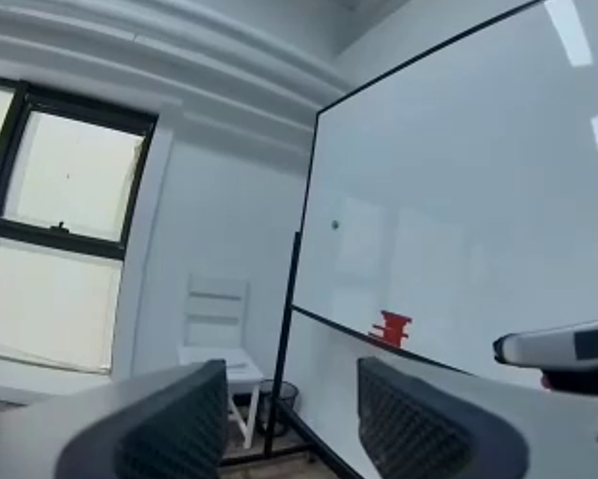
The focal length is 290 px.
> For this image, determine the depth of pixel (273, 108). Use feet.
6.1 feet
> Is pixel (357, 31) or pixel (482, 326) the nearer one?
pixel (482, 326)
> Who is nearer to the camera, pixel (177, 213) or pixel (311, 62)?
pixel (311, 62)
> Find the depth of pixel (380, 4). Use feet.
5.6 feet
